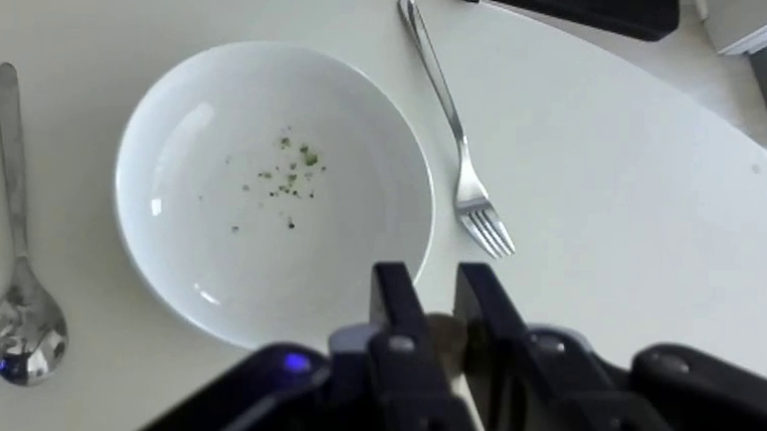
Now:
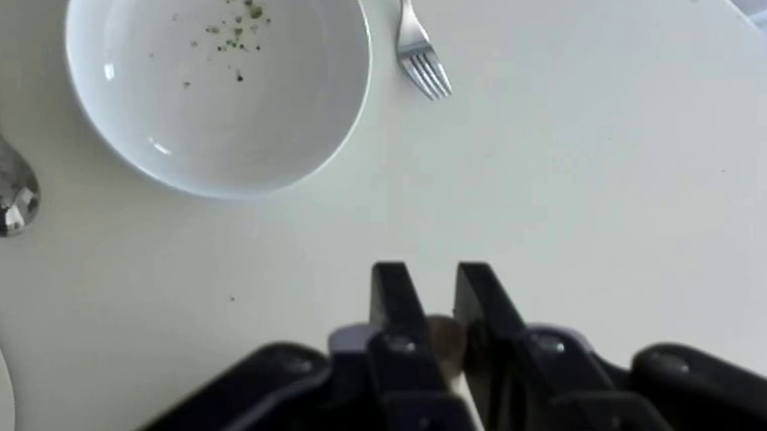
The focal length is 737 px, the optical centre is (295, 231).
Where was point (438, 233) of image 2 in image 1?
hidden
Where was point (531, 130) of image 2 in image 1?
[599, 295]
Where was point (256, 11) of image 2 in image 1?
[312, 159]
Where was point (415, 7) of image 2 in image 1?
[474, 165]
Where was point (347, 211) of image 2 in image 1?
hidden
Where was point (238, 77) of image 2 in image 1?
[290, 224]
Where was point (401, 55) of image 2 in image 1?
[460, 211]
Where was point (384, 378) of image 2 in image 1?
on the gripper
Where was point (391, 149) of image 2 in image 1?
hidden
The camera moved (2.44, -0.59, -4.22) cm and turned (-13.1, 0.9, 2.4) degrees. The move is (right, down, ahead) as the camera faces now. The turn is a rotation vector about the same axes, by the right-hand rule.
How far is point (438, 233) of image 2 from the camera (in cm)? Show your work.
In image 1: hidden, so can't triangulate
Estimated depth ~ 52.1 cm
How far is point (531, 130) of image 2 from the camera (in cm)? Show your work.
In image 1: (599, 295)
Lens distortion: small
With the camera's turn undone = (599, 295) rotated by (13.1, -0.9, -2.4) degrees = (587, 113)
Parallax in x = 587 - 531 = 56 px
Pixels from centre = 587 - 295 = 292 px
Depth = (focal length * move right - pixels from centre * move ahead) / parallax = (737 * 2.44 - 292 * (-4.22)) / 56 = (1798.28 - (-1232.24)) / 56 = 3030.52 / 56 = 54.1 cm
